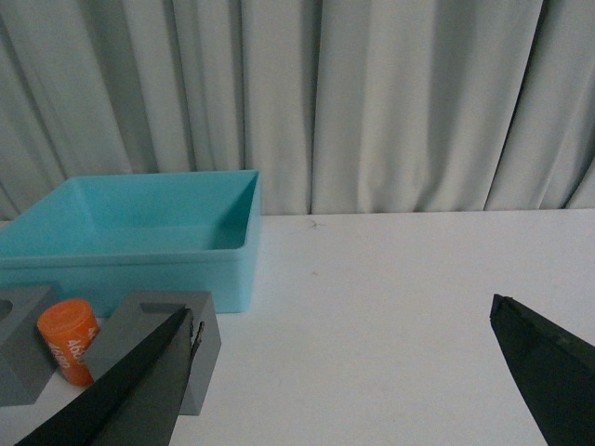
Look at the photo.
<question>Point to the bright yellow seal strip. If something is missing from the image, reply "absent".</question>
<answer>absent</answer>
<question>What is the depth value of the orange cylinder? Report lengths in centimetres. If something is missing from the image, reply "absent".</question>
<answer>35.4 cm</answer>
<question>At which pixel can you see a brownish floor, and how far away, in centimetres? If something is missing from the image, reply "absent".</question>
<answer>absent</answer>
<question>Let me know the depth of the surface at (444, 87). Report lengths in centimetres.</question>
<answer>58.6 cm</answer>
